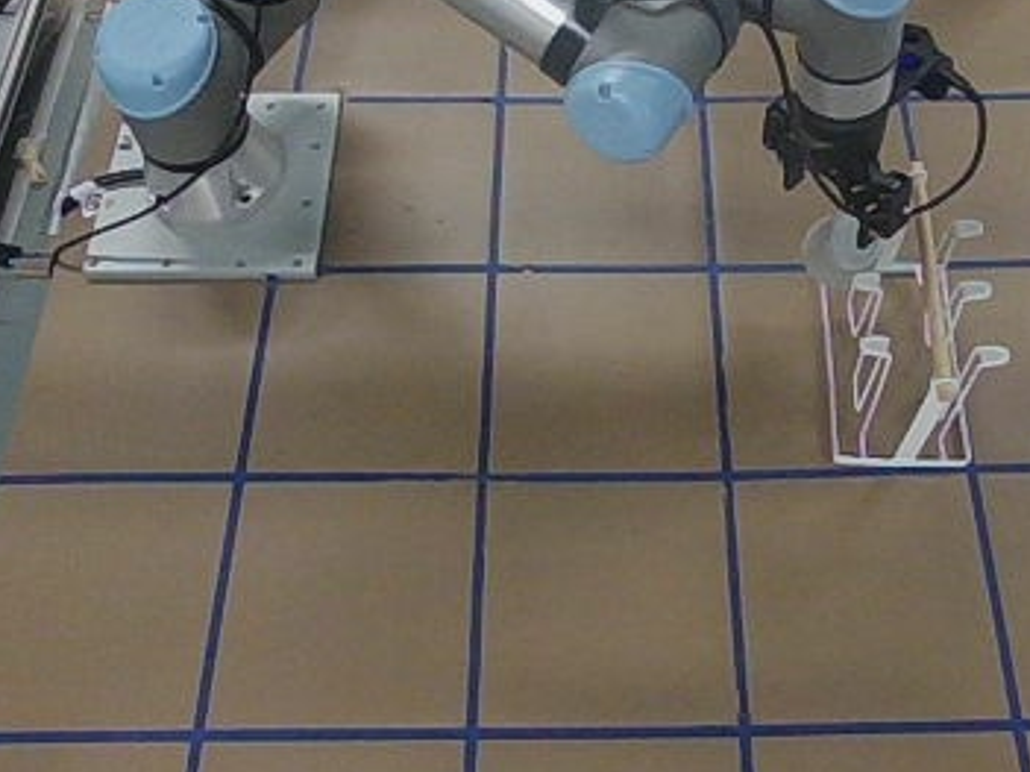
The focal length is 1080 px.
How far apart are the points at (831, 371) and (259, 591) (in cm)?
59.7
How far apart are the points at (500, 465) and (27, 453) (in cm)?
46.8
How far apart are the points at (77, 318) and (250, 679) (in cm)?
44.1
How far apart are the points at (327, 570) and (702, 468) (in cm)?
37.0
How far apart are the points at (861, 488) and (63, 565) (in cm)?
76.2
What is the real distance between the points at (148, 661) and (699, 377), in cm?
58.3
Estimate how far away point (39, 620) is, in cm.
99.5
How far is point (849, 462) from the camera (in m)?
1.062
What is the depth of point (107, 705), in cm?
95.4
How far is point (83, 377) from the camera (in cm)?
111.4
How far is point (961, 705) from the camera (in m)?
0.951
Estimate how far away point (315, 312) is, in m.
1.153
